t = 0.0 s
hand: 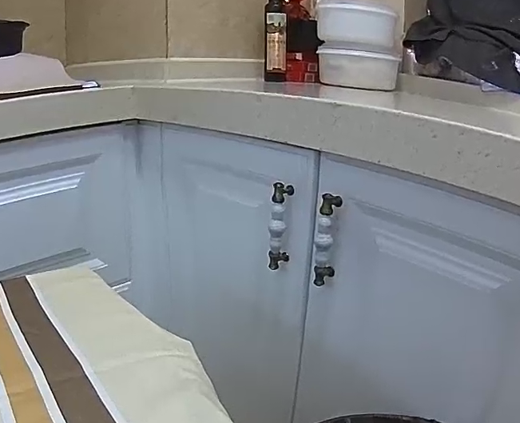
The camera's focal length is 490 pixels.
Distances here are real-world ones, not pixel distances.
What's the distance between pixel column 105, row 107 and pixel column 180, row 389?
0.597 m
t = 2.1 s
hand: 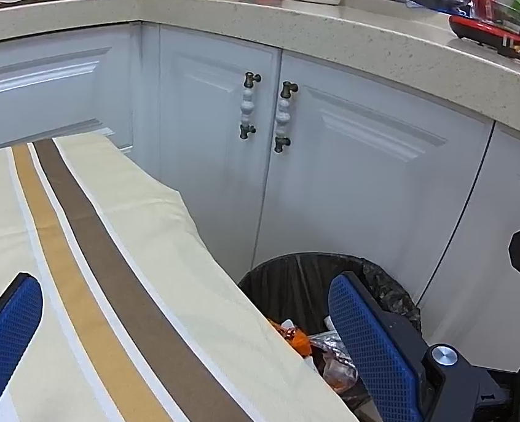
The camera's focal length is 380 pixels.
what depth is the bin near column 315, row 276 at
0.603 m
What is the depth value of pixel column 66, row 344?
0.216 m
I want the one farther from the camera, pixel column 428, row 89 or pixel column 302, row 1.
Pixel column 302, row 1
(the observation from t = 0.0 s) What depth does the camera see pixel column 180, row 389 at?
0.323 m
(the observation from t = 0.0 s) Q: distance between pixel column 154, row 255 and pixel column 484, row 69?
0.763 m
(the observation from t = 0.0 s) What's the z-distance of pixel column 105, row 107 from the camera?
0.796 m
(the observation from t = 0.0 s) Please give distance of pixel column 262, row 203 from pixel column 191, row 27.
0.495 m
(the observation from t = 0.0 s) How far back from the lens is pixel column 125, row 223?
0.903 m
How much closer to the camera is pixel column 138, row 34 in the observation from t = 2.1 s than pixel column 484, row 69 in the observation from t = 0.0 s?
0.145 m
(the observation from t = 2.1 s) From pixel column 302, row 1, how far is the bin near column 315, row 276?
0.725 m
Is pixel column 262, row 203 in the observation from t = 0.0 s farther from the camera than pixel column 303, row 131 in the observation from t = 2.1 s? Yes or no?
Yes
